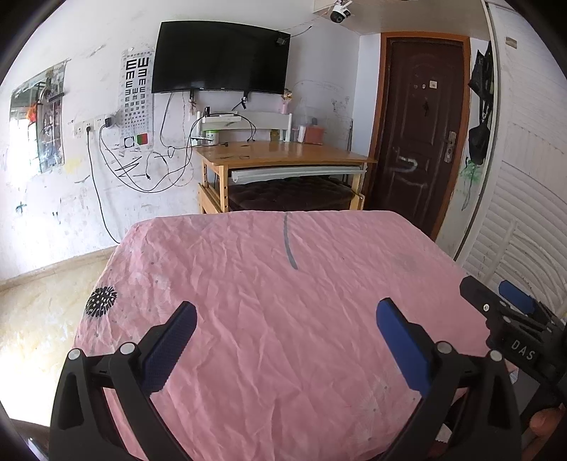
Question: Report the depth value at the wrinkled pink tablecloth at column 284, row 284. Answer in a sentence.
Answer: The camera is separated from the wrinkled pink tablecloth at column 284, row 284 by 26 centimeters.

Question: How far away does the surface at column 129, row 285 sit from the point where this was shot? Answer in a sentence.
Answer: The surface at column 129, row 285 appears at a camera distance of 21 centimeters.

Question: In this image, which is closer: the surface at column 221, row 180 or the surface at column 403, row 148? Answer in a sentence.
Answer: Between the surface at column 403, row 148 and the surface at column 221, row 180, the nearer to the camera turns out to be the surface at column 221, row 180.

Question: What depth does the camera see the surface at column 153, row 275 at? Answer in a sentence.
Answer: The depth of the surface at column 153, row 275 is 23 centimeters.

Question: So how far away from us is the surface at column 240, row 87 in this picture? Answer in a sentence.
Answer: The range from the camera to the surface at column 240, row 87 is 125 centimeters.

Question: Quick one: depth of the surface at column 219, row 275? Answer in a sentence.
Answer: From the lens, the surface at column 219, row 275 is about 26 centimeters away.

